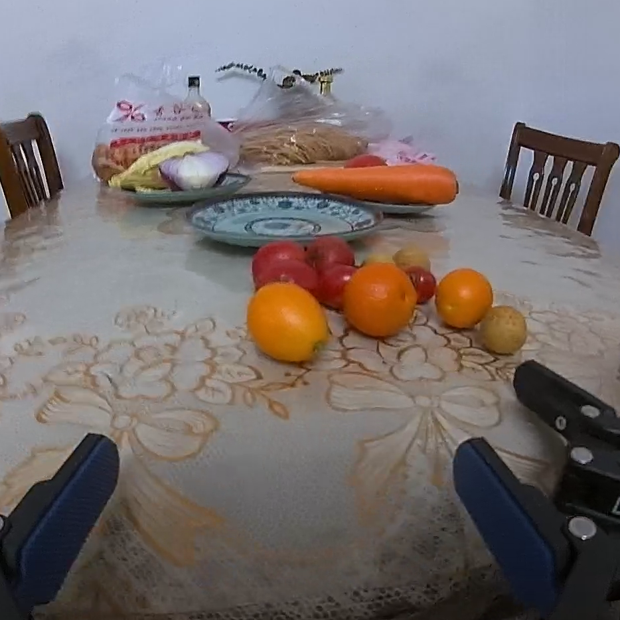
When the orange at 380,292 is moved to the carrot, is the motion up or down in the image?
up
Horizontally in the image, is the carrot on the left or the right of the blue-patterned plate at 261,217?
right
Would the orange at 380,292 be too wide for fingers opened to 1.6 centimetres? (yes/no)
yes
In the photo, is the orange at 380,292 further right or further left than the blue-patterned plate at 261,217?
right
